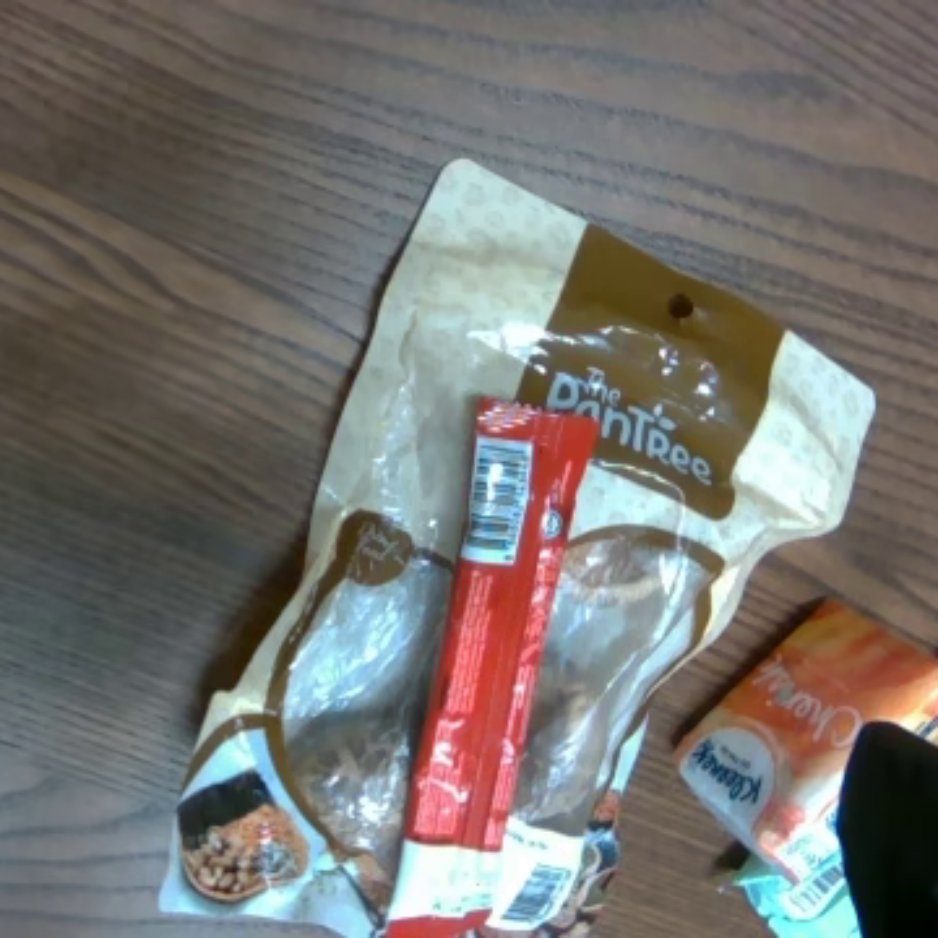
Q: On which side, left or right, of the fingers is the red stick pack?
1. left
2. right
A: 2. right
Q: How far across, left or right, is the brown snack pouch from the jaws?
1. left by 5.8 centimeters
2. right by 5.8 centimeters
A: 2. right by 5.8 centimeters
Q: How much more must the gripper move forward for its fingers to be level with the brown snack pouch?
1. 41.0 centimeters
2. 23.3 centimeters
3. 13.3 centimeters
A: 3. 13.3 centimeters
